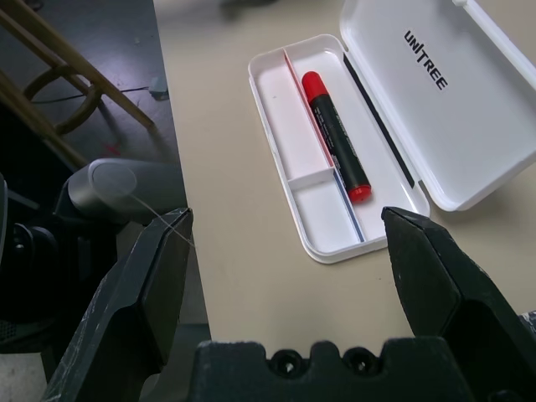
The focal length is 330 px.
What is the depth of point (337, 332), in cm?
20.3
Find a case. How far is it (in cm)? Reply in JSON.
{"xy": [430, 88], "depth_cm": 21.0}
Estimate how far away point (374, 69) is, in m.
0.264
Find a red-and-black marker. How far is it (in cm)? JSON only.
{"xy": [341, 150], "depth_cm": 24.0}
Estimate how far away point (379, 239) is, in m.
0.213
